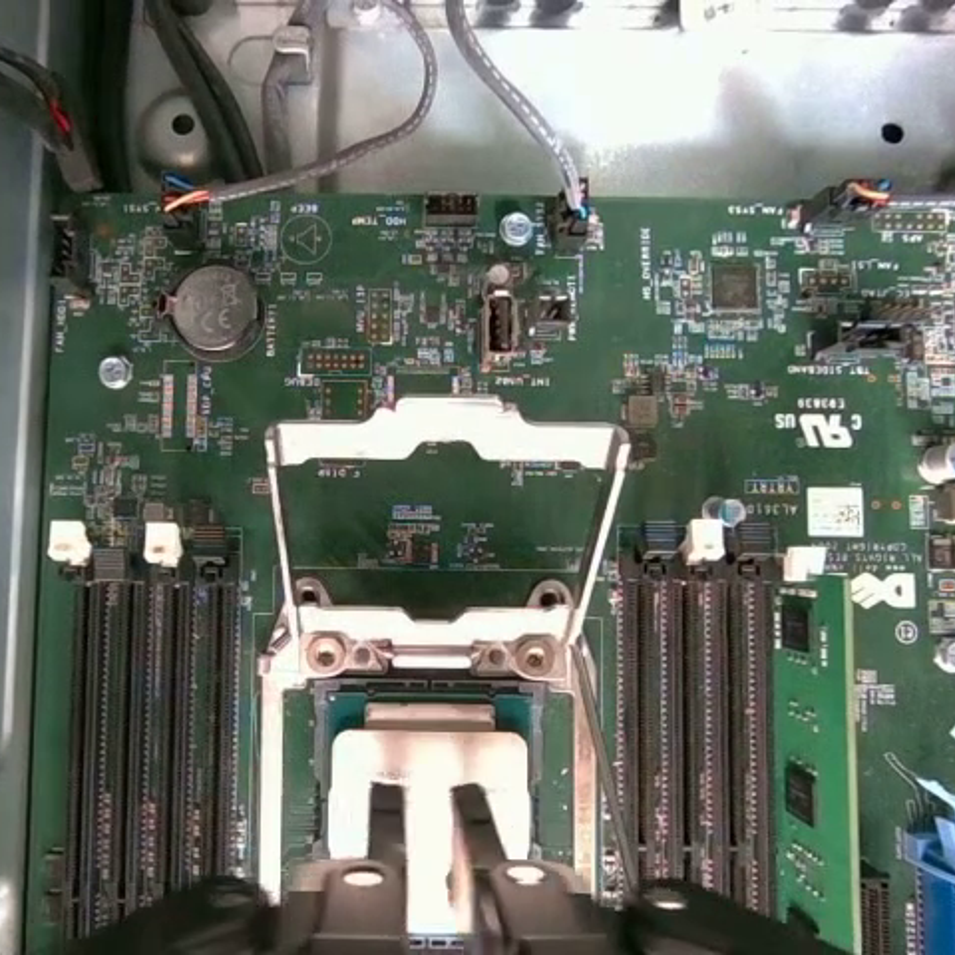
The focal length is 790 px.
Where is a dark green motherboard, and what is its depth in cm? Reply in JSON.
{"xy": [703, 396], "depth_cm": 18.5}
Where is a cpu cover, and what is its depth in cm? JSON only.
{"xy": [444, 422], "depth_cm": 12.7}
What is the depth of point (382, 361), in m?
0.186
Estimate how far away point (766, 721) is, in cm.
17.3
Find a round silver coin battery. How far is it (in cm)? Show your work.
Pixel: (217, 307)
Opposite edges: (187, 273), (247, 349)
Apparent size = √((247 - 187)² + (349 - 273)²) = 97 px
Physical size ≈ 2.2 cm
Distance from the camera = focal length × physical size / apparent size = 790 × 2.2 / 97 = 17.9 cm
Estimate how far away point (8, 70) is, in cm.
15.2
